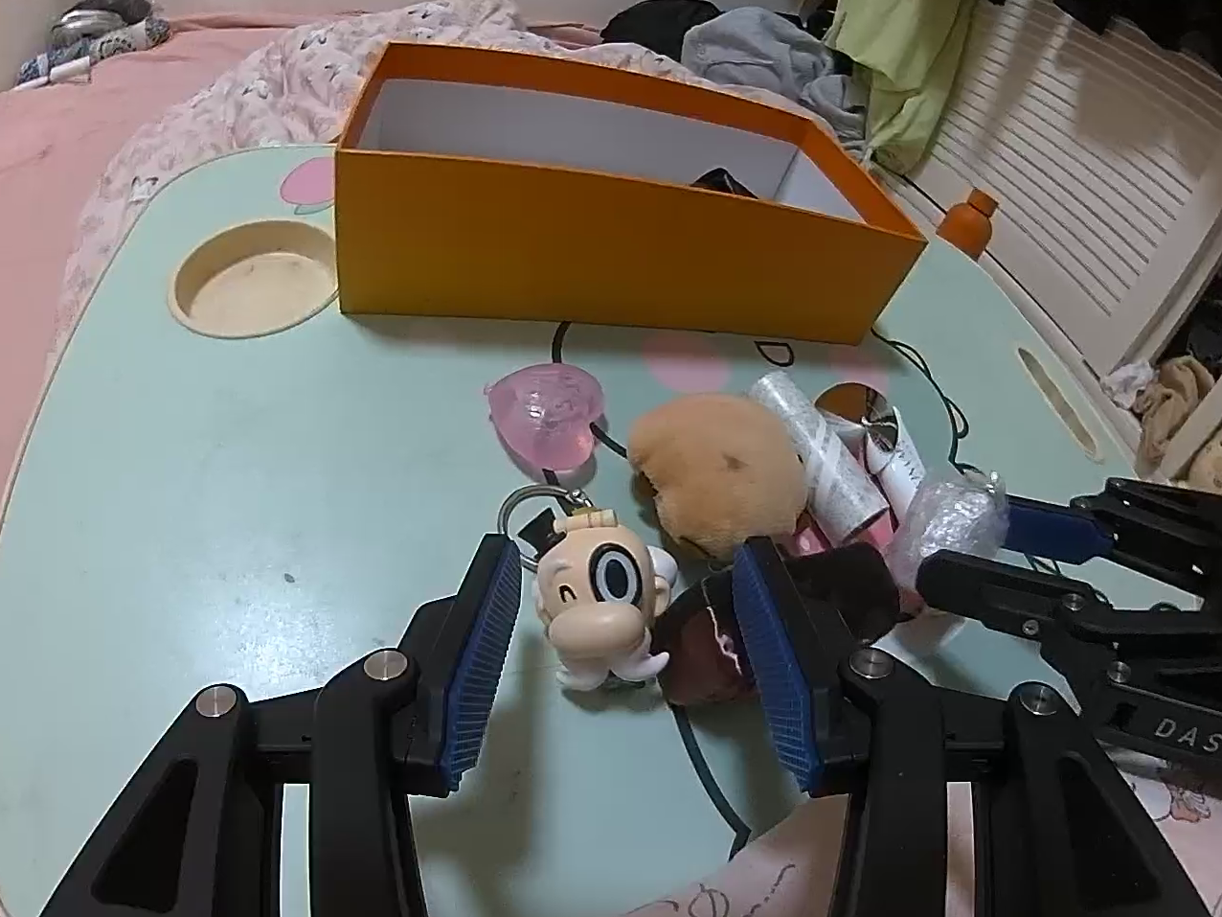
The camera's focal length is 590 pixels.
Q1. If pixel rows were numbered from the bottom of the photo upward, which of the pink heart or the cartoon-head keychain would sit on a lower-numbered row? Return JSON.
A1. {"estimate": "the cartoon-head keychain"}

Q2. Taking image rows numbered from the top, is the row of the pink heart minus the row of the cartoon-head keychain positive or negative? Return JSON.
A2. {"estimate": "negative"}

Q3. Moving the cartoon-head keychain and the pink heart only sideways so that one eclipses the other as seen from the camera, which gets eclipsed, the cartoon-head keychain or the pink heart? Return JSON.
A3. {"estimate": "the pink heart"}

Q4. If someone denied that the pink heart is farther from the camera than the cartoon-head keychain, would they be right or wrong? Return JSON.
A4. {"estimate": "wrong"}

